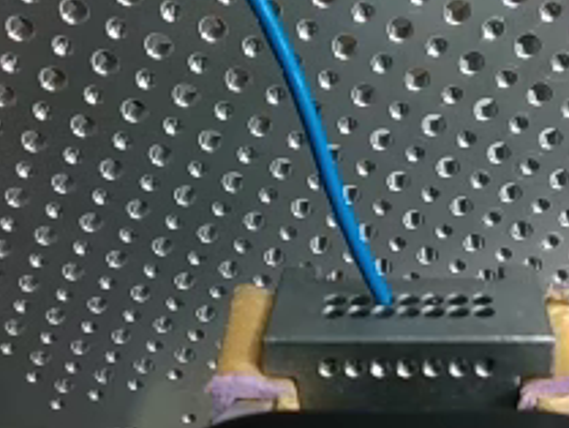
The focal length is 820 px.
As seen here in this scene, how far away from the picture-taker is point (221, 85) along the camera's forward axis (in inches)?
11.54

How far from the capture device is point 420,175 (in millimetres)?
310

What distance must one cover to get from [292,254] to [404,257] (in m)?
0.046

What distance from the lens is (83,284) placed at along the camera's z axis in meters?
0.356

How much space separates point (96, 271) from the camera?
351 millimetres

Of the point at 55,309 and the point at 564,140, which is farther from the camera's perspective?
the point at 55,309

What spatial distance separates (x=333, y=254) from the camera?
1.106 ft

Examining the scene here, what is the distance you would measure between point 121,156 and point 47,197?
3.6 cm

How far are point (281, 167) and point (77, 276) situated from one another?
10.0 cm

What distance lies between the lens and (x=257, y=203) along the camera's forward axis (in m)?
0.323

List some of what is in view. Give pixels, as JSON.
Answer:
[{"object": "dark grey connector", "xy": [407, 350]}, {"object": "blue cable", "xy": [298, 94]}]

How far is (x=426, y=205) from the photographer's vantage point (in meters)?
0.318

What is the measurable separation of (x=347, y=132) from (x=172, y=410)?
17.5cm

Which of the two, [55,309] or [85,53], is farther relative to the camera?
[55,309]

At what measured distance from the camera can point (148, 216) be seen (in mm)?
332

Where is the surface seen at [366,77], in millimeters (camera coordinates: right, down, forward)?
(28, -48, 286)

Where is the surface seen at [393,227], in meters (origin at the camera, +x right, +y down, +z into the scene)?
(0.043, 0.006, 0.325)
